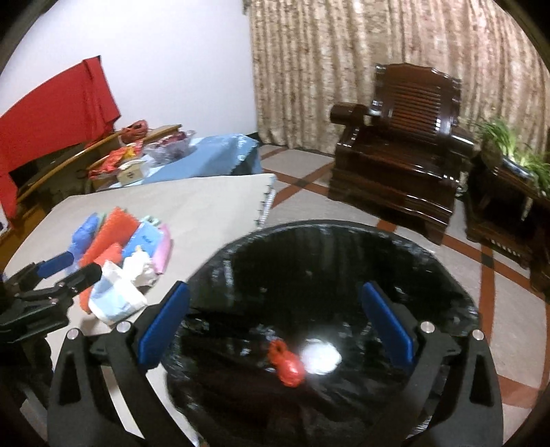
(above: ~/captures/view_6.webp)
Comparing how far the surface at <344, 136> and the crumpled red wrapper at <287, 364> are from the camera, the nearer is the crumpled red wrapper at <287, 364>.
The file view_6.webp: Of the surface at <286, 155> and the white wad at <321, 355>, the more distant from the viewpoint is the surface at <286, 155>.
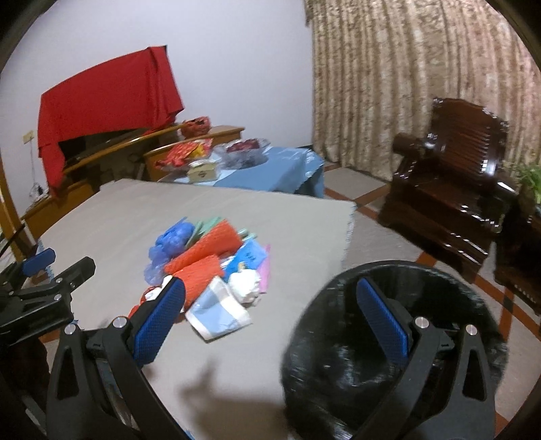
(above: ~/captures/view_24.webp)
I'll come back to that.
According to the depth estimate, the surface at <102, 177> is 131.6 cm from the camera.
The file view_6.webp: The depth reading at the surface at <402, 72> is 103.5 cm.
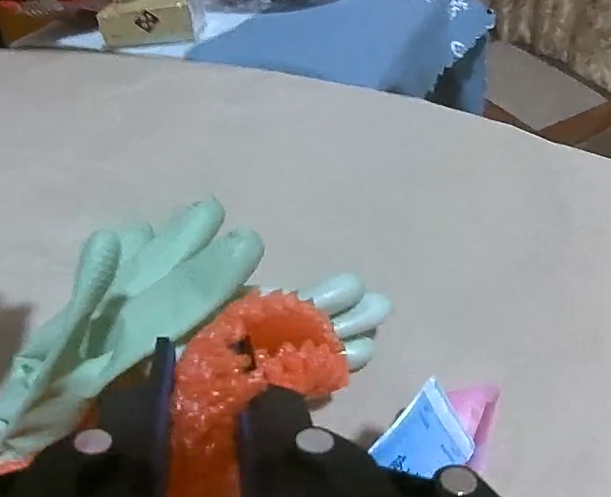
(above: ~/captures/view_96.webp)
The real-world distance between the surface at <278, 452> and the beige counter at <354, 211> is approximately 22.5 cm.
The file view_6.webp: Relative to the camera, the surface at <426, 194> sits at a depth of 87.0 cm.
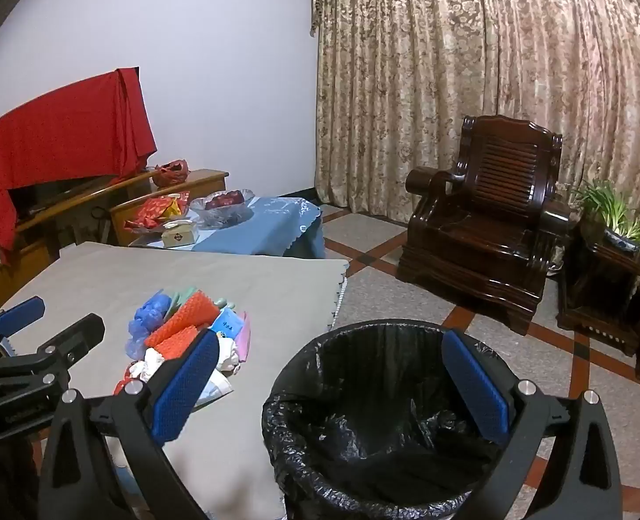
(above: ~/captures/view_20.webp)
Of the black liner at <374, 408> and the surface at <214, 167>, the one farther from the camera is the surface at <214, 167>.
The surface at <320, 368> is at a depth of 38.1 cm.
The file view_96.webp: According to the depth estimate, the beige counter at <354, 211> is 29.4 cm from the camera.
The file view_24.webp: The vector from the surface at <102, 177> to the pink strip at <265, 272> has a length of 179.5 cm.
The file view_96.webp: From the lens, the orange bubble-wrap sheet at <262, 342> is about 11.6 cm away.
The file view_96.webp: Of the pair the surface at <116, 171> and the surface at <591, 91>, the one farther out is the surface at <591, 91>.
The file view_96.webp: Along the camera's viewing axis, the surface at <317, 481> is 7.5 cm out.
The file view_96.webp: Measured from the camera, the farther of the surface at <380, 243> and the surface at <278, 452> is the surface at <380, 243>.
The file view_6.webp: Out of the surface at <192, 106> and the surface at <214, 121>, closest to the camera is the surface at <192, 106>.
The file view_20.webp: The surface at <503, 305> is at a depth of 102.7 cm.
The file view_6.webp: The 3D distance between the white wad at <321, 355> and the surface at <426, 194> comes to 98.2 cm.
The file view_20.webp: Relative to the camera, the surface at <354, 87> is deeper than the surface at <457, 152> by 39.1 cm.
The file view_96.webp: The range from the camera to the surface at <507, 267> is 26.4 cm.
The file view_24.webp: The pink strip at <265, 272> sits 35.1 cm from the camera.
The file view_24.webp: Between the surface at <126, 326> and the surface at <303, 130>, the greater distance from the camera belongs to the surface at <303, 130>.
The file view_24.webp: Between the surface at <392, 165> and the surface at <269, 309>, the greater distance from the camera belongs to the surface at <392, 165>.
